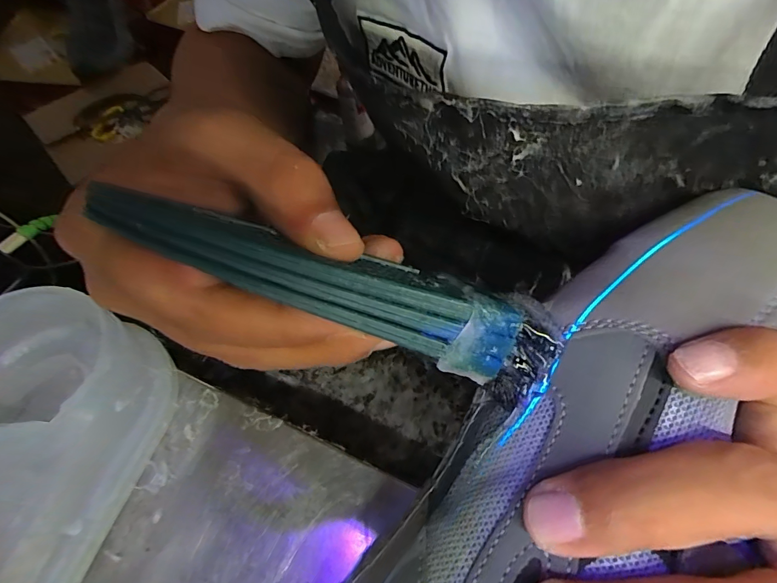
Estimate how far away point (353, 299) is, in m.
0.111
